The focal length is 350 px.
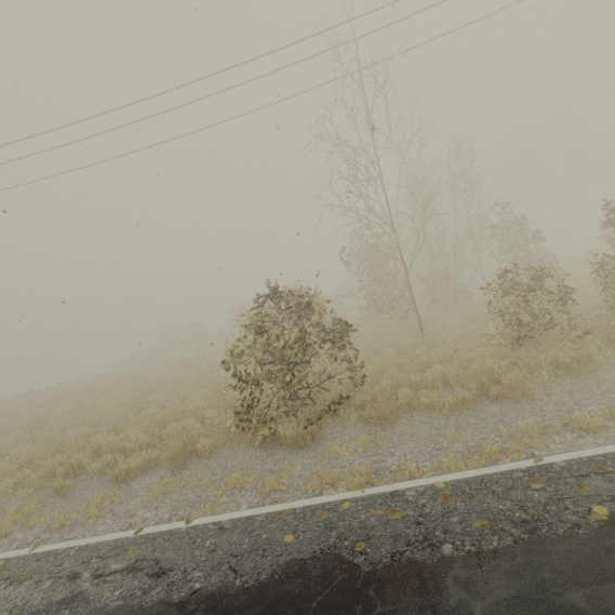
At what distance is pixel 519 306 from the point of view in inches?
345

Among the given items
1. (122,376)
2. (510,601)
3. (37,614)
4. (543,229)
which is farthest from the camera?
(543,229)

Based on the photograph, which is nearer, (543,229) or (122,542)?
(122,542)

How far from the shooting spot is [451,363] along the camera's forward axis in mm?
8993

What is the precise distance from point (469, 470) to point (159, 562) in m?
4.00

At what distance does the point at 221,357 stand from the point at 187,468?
12706 millimetres

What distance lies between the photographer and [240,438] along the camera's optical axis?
26.1 ft

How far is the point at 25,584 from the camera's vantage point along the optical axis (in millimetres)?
4635

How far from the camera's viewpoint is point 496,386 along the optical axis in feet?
21.6

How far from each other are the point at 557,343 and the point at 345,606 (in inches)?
314

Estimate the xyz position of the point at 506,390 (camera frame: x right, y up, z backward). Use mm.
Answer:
(3657, -1529, -6258)

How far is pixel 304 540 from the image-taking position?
401 cm

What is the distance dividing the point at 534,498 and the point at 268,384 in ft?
16.5

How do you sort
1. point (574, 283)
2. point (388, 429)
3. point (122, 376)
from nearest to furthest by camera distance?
point (388, 429) → point (574, 283) → point (122, 376)

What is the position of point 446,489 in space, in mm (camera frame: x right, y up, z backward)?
(1704, -2211, -4220)

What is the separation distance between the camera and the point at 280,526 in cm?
439

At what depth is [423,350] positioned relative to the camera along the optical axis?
10.1 metres

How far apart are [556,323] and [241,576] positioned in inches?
348

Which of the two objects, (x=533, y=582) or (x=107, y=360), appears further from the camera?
(x=107, y=360)

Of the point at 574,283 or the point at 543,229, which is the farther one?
the point at 543,229

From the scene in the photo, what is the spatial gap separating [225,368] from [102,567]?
11.1ft
